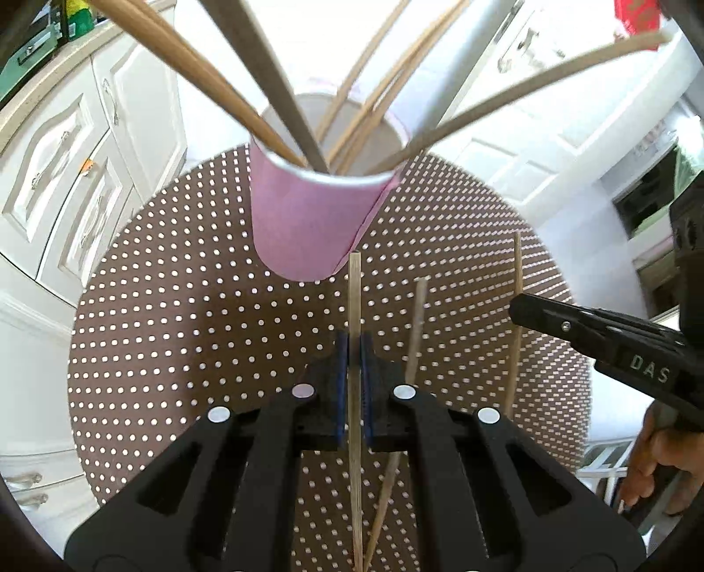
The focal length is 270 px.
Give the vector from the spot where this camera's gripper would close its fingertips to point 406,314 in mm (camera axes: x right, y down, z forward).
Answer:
(41, -2, 76)

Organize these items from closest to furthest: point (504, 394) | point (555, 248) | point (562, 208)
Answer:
1. point (504, 394)
2. point (562, 208)
3. point (555, 248)

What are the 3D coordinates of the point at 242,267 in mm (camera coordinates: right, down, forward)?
(-81, -4, 185)

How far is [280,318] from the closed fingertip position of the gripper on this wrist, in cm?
6.9

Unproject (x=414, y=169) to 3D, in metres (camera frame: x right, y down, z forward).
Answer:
(0.067, -0.115, 0.284)

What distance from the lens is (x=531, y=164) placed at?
83.0 cm

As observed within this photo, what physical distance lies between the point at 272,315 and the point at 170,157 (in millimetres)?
1008

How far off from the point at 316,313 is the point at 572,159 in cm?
122.0

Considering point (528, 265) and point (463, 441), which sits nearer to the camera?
point (463, 441)

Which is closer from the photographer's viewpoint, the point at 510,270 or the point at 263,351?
the point at 263,351

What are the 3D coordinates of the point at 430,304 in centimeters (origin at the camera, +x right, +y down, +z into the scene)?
(6.3, 2.6, 21.7)

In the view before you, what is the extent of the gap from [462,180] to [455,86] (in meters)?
0.73

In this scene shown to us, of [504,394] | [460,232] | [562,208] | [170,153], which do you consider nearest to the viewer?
[504,394]

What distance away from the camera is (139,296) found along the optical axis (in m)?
0.15

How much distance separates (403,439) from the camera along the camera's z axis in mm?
63

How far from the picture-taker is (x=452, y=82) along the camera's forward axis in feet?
2.40

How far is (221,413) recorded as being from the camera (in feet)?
0.20

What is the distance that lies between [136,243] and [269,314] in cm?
12.9

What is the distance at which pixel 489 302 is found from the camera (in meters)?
0.24

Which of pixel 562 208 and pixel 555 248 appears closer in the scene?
pixel 562 208

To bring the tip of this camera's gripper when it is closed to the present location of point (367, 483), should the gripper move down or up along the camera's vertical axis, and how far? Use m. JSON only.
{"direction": "down", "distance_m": 0.110}

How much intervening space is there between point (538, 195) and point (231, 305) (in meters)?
1.34

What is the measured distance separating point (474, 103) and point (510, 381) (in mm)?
704

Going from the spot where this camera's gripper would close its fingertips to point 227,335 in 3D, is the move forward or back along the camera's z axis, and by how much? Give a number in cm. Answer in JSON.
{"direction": "forward", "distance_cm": 3.2}

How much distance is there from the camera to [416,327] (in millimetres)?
204

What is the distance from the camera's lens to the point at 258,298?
0.590ft

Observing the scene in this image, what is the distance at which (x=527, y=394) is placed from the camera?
206mm
